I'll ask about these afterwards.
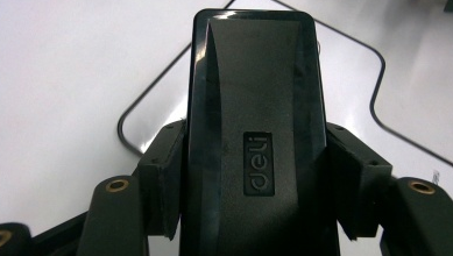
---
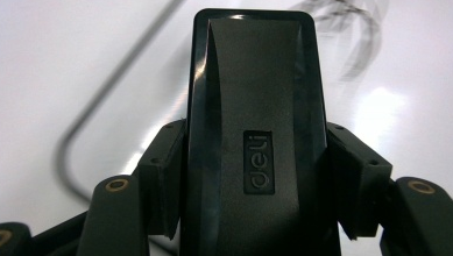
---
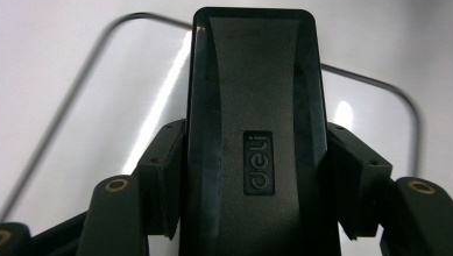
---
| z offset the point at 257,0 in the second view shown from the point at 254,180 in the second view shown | 0.07 meters |
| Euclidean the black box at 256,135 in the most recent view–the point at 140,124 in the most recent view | 0.07 meters |
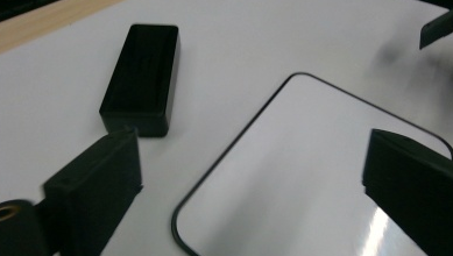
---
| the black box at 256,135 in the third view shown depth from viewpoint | 0.08 meters |
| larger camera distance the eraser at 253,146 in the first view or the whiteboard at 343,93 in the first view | the whiteboard |
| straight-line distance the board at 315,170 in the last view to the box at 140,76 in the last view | 0.16 meters |
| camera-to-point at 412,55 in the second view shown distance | 0.13 meters |
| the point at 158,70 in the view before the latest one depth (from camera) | 0.13 meters |
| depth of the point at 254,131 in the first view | 0.08 meters |
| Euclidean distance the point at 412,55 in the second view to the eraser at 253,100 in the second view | 0.11 meters |
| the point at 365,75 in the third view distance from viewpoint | 0.13 meters |
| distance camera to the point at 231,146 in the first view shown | 0.08 meters |
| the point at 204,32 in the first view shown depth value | 0.09 meters |
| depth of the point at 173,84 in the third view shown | 0.13 meters |
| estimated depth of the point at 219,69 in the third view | 0.09 meters |
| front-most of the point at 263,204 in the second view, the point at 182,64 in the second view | the point at 263,204 in the second view |
